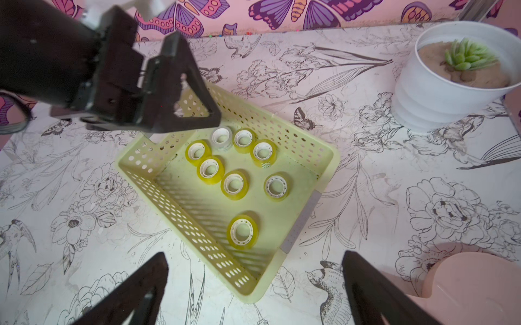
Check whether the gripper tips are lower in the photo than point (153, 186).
Yes.

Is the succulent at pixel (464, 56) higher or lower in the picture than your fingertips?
The succulent at pixel (464, 56) is higher in the picture.

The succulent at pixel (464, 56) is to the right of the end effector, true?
Yes

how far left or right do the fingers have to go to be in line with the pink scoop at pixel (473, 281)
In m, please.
Looks like 0.272 m to the right.

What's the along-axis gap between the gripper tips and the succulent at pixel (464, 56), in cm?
Around 21.6 cm forward.

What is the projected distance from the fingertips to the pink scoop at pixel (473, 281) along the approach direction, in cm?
About 8.1 cm along the axis.

